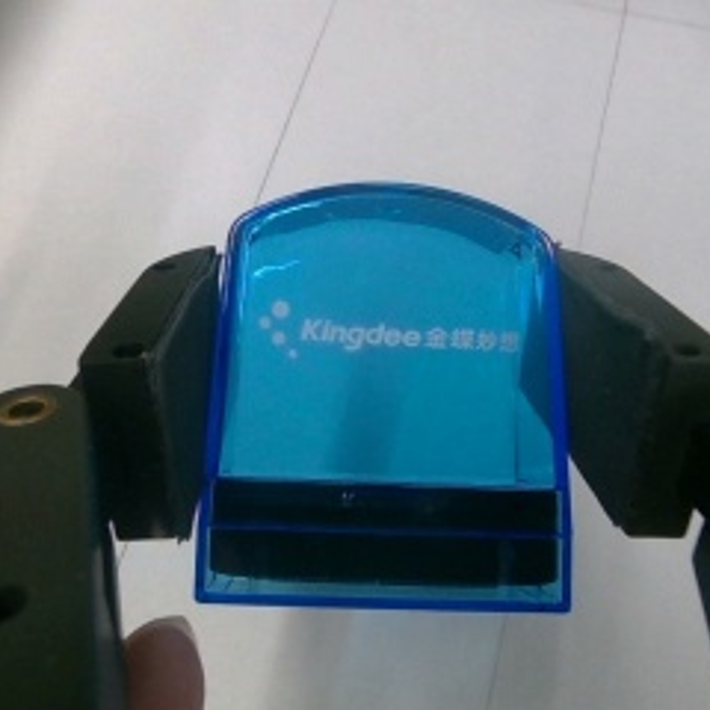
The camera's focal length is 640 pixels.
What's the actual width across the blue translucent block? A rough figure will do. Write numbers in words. two inches
